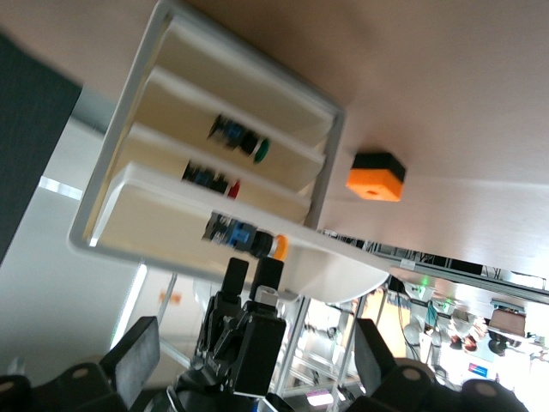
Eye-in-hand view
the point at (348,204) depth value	100.8 centimetres
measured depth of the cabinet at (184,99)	40.1 centimetres
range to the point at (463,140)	46.9 centimetres
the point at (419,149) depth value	53.8 centimetres
